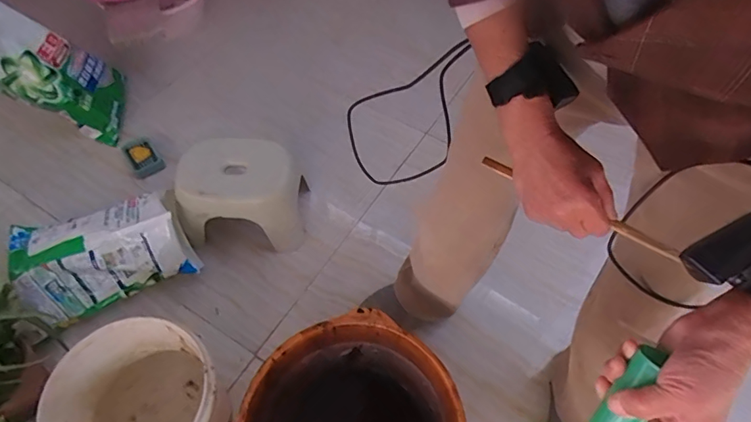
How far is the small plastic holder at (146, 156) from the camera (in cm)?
132.9
